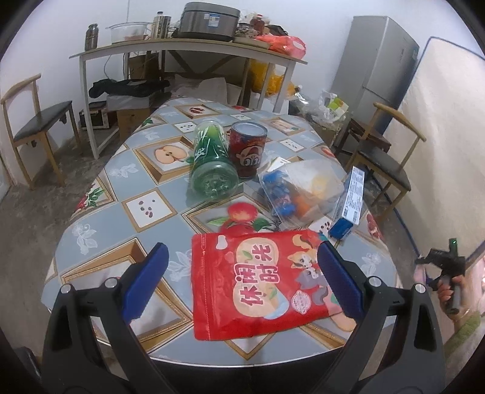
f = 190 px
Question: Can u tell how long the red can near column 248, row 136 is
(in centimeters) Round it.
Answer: Roughly 11 cm.

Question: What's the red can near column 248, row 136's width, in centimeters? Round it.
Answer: Roughly 6 cm.

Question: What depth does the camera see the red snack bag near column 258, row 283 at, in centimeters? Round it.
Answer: Roughly 20 cm.

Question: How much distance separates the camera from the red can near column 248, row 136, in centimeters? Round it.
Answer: Roughly 29 cm.

